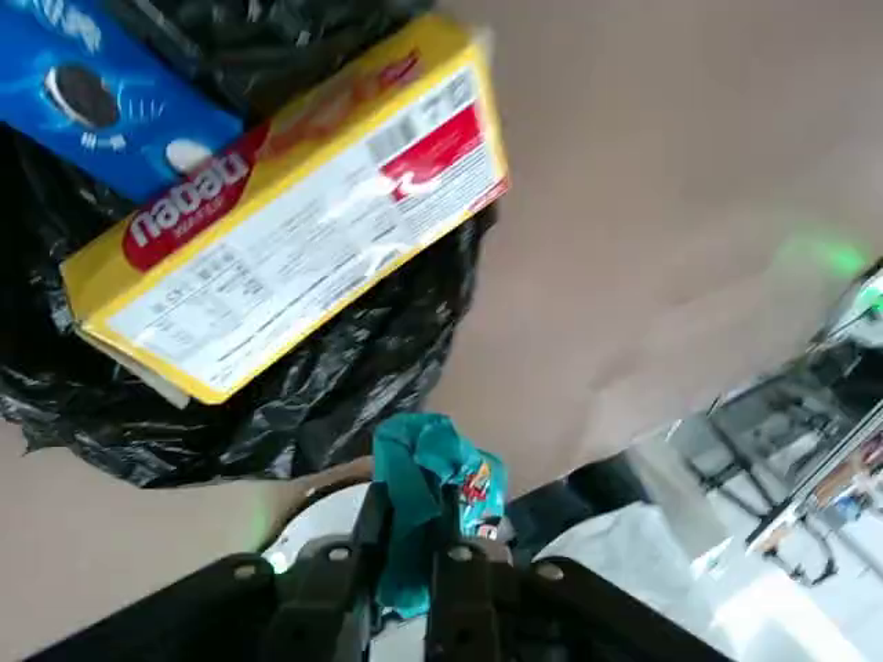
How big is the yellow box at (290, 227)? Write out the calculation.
True size ~ 20.4 cm
Edges: (110, 355), (491, 85)
Size in the image = sqrt((491 - 110)**2 + (355 - 85)**2) = 467 px
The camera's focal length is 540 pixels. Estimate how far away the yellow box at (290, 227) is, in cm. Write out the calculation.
Depth = focal length * true size / size in the image = 540 * 20.4 / 467 = 23.6 cm
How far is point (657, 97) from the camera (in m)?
0.412
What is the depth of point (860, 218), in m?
0.757
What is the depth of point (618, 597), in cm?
9.6
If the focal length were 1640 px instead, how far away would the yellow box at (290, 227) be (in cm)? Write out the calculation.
Depth = focal length * true size / size in the image = 1640 * 20.4 / 467 = 71.6 cm
